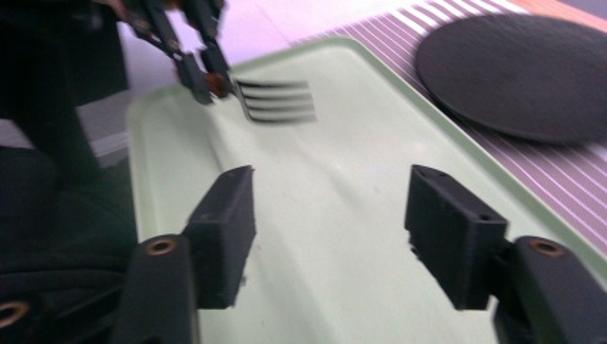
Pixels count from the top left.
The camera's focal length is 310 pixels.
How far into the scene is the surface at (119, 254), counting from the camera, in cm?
22.8 centimetres.
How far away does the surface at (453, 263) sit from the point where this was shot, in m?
Estimated at 0.079 metres.
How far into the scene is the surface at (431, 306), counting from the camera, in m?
It's roughly 0.187 metres from the lens.
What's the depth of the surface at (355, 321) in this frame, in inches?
The depth is 7.3 inches.
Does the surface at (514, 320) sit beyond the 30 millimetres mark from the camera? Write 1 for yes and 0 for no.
1
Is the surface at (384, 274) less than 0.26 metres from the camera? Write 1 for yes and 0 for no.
1
